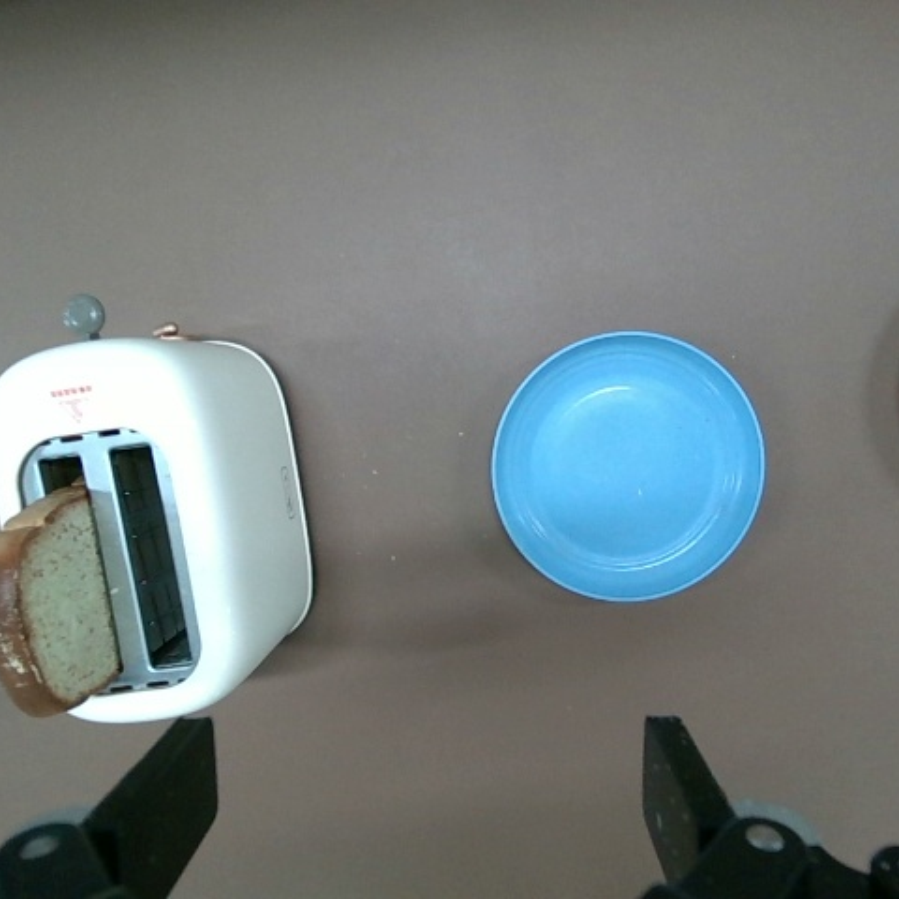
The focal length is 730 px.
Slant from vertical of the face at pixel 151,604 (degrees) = 32°
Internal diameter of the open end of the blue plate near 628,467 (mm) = 187 mm
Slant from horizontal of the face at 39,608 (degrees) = 89°
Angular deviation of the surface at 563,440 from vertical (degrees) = 88°
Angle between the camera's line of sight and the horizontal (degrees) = 83°
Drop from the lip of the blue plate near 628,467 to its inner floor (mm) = 17 mm
